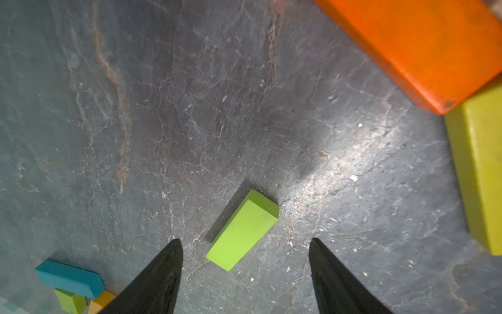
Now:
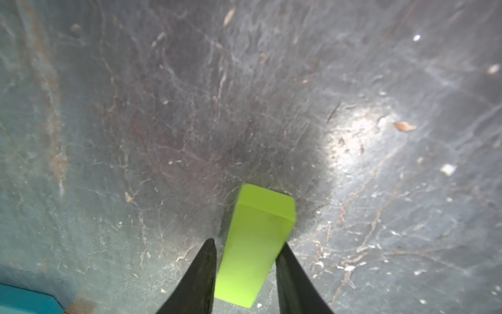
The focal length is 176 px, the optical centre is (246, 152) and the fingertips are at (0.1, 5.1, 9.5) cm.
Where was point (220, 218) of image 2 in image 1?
[222, 209]
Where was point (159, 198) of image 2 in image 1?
[183, 195]
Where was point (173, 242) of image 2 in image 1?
[191, 227]
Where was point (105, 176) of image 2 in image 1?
[150, 181]
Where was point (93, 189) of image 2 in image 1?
[142, 189]
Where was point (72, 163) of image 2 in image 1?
[131, 172]
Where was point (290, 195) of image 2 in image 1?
[265, 193]
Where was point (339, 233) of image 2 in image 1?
[299, 220]
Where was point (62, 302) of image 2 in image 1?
[104, 280]
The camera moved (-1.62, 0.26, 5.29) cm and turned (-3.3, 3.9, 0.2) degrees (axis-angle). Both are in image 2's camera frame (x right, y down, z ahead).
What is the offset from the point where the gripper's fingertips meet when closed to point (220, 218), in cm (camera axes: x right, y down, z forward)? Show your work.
Same point in image 1: (222, 209)
Lens distortion: small, but non-square pixels can throw off triangulation
Depth by eye ≈ 9.9 cm
Right of the camera ≈ -1.5 cm
Down from the camera ≈ 3.5 cm
From the fingertips = (right, down, depth) - fingertips = (-1.5, 3.5, 9.9) - (0.1, 5.1, 9.5) = (-1.6, -1.6, 0.4) cm
Between the fingers? maybe
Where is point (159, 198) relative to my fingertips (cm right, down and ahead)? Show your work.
Same point in image 1: (183, 195)
Lens distortion: small, but non-square pixels can throw off triangulation
Depth by eye ≈ 9.9 cm
Right of the camera = (x - centre x) × depth / focal length = (159 - 246) × 9.9 / 176 = -4.9 cm
Down from the camera = (y - centre y) × depth / focal length = (198 - 152) × 9.9 / 176 = 2.6 cm
From the fingertips = (right, down, depth) - fingertips = (-4.9, 2.6, 9.9) - (0.1, 5.1, 9.5) = (-5.0, -2.5, 0.4) cm
Between the fingers? no
